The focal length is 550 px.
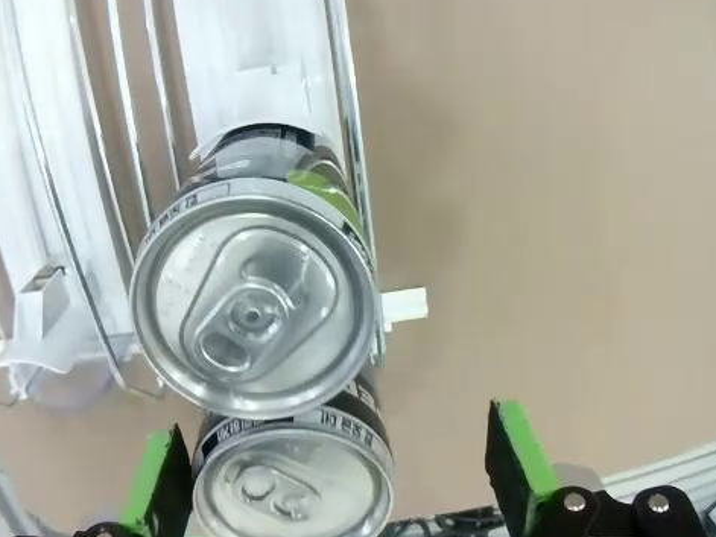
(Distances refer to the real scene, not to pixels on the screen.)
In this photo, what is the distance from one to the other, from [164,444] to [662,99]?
28.4cm

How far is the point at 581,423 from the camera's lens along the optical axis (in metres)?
0.332

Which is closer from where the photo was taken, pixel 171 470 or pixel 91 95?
pixel 171 470

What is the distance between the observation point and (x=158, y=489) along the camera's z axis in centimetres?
11.3

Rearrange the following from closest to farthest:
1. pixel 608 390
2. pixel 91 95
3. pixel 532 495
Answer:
pixel 532 495, pixel 91 95, pixel 608 390

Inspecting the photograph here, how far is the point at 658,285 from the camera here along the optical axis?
0.299m

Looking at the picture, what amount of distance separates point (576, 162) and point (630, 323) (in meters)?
0.110

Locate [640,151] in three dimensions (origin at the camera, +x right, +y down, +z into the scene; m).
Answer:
(0.153, -0.063, 0.267)

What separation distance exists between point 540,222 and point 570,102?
2.52 inches

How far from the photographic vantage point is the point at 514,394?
0.316 m

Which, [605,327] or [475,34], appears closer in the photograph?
[475,34]

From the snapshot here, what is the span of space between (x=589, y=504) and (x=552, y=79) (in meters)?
0.213

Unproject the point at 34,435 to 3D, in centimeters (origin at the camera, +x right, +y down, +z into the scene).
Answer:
(-20.5, 10.7, 29.8)

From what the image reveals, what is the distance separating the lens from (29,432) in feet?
0.971

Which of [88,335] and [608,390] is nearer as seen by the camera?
[88,335]

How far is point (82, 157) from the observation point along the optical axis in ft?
0.766

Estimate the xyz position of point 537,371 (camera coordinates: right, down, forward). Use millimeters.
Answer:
(107, 61, 312)

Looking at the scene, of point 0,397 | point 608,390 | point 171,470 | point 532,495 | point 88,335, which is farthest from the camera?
point 608,390

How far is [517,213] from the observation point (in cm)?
27.3

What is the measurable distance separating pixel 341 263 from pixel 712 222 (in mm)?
282

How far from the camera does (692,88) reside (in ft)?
0.840

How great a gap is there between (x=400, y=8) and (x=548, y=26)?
2.88 inches

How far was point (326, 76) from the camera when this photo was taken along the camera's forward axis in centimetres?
23.4
